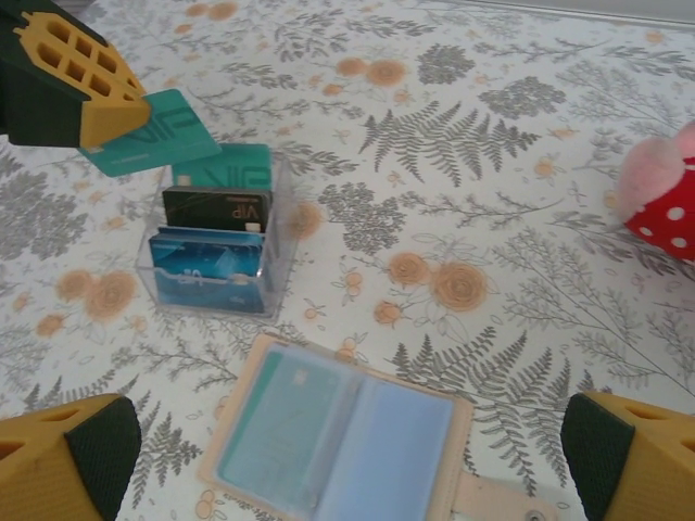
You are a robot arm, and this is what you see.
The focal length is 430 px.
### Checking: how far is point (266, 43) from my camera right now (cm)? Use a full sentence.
Seen from the camera, point (266, 43) lies at a depth of 50.3 centimetres.

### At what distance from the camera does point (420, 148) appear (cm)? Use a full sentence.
Point (420, 148) is at a depth of 38.8 centimetres.

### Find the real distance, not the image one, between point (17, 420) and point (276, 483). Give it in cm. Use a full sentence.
Measured point to point, point (17, 420) and point (276, 483) are 22.1 centimetres apart.

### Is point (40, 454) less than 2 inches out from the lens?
Nope.

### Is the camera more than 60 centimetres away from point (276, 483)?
Nope.

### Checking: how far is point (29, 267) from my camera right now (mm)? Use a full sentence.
The distance between the lens and point (29, 267) is 398 millimetres.

